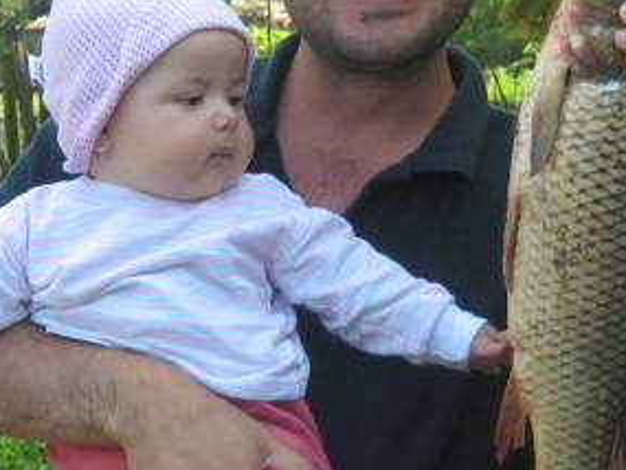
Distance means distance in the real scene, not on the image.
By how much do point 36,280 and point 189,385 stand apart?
1.11 feet

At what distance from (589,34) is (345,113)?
2.59 ft

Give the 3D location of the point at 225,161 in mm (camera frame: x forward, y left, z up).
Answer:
(2709, 138, 115)

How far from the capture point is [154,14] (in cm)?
272

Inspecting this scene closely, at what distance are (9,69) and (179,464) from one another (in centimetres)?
1738

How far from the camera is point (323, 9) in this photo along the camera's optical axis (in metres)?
2.80

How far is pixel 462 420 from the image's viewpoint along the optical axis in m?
2.65

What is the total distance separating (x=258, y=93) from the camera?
2.98 metres

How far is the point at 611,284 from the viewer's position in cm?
228

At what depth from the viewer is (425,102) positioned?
2.90 meters

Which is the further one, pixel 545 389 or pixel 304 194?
pixel 304 194

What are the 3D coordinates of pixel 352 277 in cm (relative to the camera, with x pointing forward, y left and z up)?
(262, -6, -7)

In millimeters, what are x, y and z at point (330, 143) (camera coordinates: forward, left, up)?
(2919, -30, 154)

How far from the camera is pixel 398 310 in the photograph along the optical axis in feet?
8.31

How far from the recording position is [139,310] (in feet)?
8.68

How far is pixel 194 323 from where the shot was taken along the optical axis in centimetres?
262

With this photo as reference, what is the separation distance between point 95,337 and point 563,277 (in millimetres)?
784

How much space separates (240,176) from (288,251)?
0.17 metres

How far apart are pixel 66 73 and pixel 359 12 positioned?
19.0 inches
